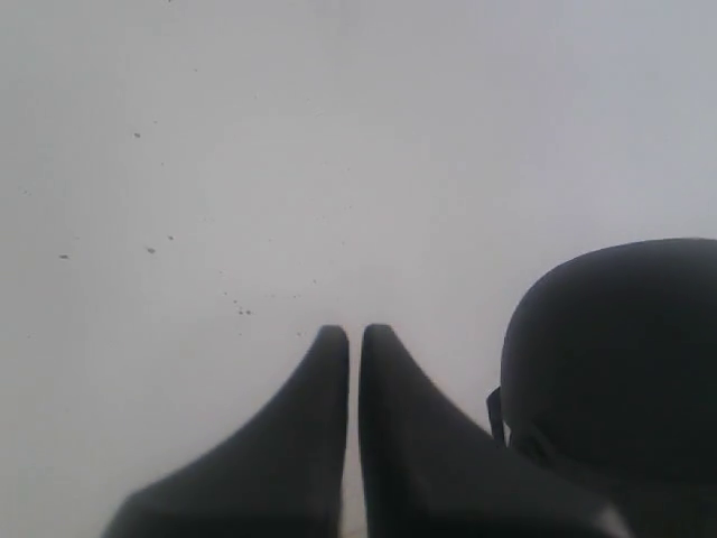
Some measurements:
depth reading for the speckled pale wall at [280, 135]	69.7 cm
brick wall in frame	no
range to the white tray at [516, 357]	white tray not visible
